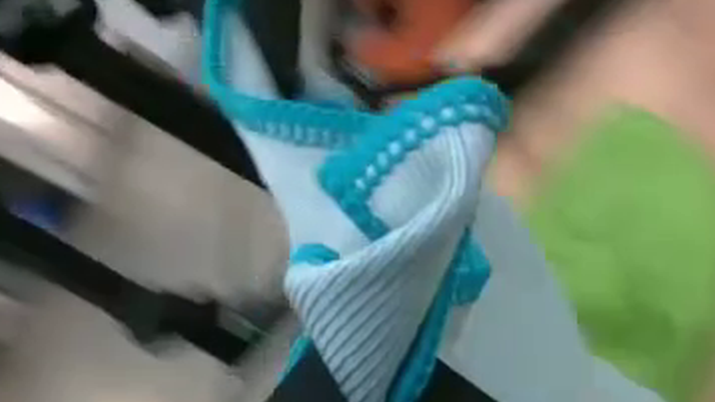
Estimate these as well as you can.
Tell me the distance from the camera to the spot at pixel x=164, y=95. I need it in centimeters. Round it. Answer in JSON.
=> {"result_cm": 60}
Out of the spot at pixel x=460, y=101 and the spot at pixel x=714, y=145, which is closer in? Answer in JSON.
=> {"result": "spot at pixel x=460, y=101"}
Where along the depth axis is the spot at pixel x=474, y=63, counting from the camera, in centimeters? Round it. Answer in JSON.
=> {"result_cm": 63}
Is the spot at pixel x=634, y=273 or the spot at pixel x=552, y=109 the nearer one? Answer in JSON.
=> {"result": "spot at pixel x=634, y=273"}
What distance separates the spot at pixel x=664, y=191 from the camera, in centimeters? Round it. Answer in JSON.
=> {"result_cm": 41}
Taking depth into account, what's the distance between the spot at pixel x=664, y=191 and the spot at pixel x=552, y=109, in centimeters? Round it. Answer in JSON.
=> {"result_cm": 15}
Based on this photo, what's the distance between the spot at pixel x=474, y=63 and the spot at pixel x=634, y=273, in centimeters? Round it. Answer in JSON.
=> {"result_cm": 30}
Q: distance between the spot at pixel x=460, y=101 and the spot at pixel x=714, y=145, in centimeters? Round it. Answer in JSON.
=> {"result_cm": 40}
